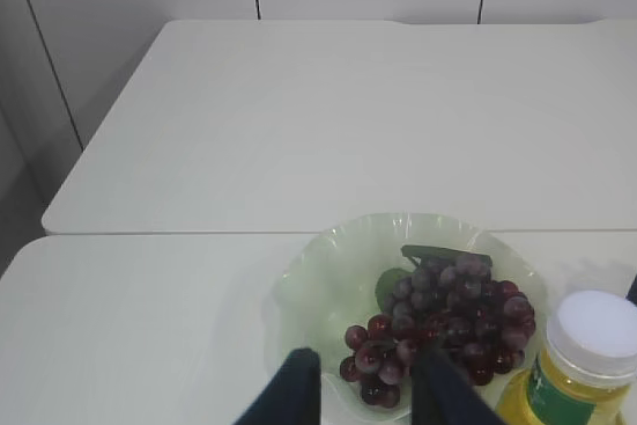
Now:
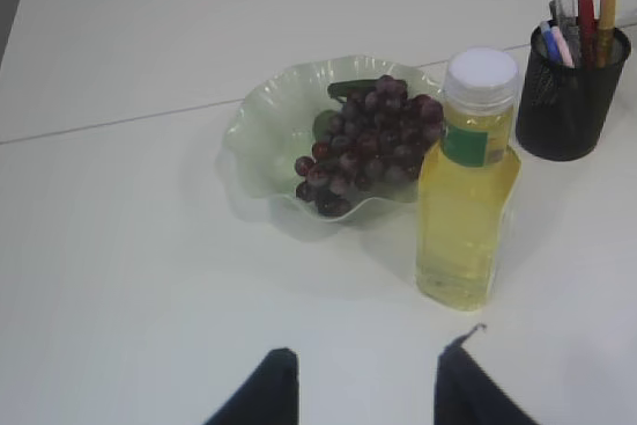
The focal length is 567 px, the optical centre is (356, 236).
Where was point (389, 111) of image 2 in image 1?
[465, 295]
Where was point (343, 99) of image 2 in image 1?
[417, 260]
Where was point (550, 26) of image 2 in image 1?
out of view
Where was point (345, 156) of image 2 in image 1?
[403, 344]
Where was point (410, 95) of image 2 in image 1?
[494, 277]
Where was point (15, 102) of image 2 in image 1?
[85, 192]
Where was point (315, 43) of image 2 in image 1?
[398, 184]
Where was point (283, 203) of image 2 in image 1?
[325, 368]
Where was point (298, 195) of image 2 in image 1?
[341, 372]
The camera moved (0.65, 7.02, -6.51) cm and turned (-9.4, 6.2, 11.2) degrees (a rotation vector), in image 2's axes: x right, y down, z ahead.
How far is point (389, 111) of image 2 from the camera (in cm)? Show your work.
Match in image 1: (465, 295)
Lens distortion: small
With the camera's turn undone = (465, 295) rotated by (9.4, -6.2, -11.2) degrees = (403, 186)
Parallax in y = 186 − 111 = 75 px
Pixels from centre = 186 − 236 = -50 px
Depth = (focal length × move down − pixels from centre × move ahead) ÷ parallax = (567 × 7.02 − (-50) × (-6.51)) ÷ 75 = (3980.34 − 325.5) ÷ 75 = 3654.84 ÷ 75 = 48.7 cm
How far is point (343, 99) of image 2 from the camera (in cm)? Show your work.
Match in image 1: (417, 260)
Lens distortion: small
With the camera's turn undone = (417, 260) rotated by (9.4, -6.2, -11.2) degrees = (350, 161)
Parallax in y = 161 − 99 = 62 px
Pixels from centre = 161 − 236 = -75 px
Depth = (focal length × move down − pixels from centre × move ahead) ÷ parallax = (567 × 7.02 − (-75) × (-6.51)) ÷ 62 = (3980.34 − 488.25) ÷ 62 = 3492.09 ÷ 62 = 56.3 cm
